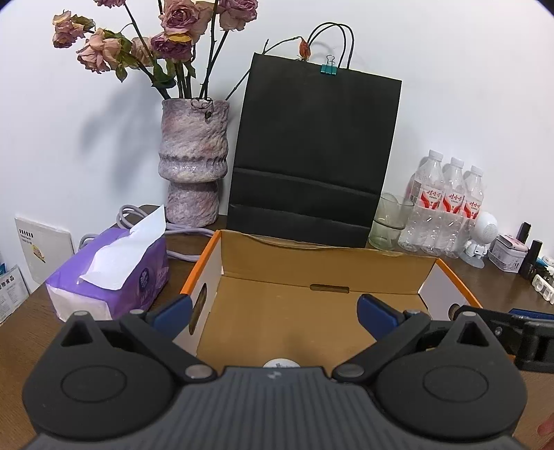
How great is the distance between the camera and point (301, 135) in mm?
398

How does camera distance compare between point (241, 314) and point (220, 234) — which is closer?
point (241, 314)

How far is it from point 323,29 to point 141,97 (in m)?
0.428

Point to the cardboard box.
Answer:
(311,273)

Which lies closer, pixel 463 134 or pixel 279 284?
pixel 279 284

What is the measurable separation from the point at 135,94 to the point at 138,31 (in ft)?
0.702

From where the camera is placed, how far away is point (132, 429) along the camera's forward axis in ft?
0.113

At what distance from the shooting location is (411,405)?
4.2 centimetres

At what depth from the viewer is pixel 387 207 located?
49.7cm

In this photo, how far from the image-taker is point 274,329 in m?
0.283

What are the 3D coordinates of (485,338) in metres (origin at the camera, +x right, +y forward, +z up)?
(0.074, 0.064, -0.038)

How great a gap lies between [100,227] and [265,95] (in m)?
0.604

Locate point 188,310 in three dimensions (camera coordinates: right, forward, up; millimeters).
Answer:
(-47, 129, -42)

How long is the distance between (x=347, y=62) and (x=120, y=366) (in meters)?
0.561

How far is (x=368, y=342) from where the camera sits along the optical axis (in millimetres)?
276

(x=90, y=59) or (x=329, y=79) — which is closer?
(x=90, y=59)

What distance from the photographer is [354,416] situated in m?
0.043

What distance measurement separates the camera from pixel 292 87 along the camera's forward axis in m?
0.371
